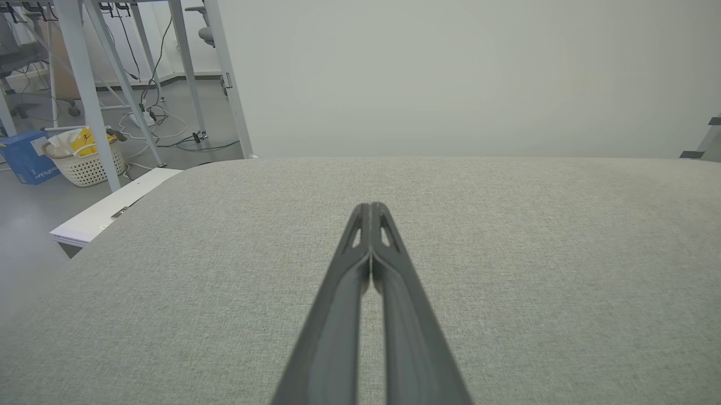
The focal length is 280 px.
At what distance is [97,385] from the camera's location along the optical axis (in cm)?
18.4

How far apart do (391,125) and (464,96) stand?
7.14 inches

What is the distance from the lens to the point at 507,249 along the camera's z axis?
10.80 inches

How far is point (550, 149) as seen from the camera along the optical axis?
2.245ft

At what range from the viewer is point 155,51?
225.6cm

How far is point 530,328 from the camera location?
0.210 meters

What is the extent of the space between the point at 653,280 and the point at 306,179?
1.310 feet

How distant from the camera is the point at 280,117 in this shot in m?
0.701

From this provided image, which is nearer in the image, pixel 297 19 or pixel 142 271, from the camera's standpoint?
pixel 142 271

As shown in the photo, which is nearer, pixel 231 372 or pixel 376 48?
pixel 231 372

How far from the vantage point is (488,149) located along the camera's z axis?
0.698 metres

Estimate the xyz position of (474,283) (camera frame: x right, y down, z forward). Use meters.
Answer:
(0.101, 0.082, 0.243)

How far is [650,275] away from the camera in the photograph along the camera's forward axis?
0.796 feet

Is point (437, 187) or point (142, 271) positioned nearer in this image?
point (142, 271)

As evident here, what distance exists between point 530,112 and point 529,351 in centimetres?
60.0

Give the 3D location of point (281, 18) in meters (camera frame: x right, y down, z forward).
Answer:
(-0.167, -0.368, 0.573)

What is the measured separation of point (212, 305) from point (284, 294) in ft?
0.204

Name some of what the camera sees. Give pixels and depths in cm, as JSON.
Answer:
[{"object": "basket", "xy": [85, 158], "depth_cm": 111.5}]
